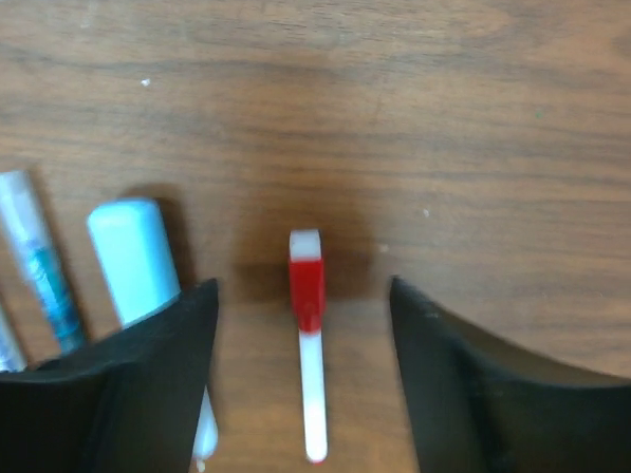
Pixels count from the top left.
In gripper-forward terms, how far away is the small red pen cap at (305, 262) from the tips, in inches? Close to 0.3 in.
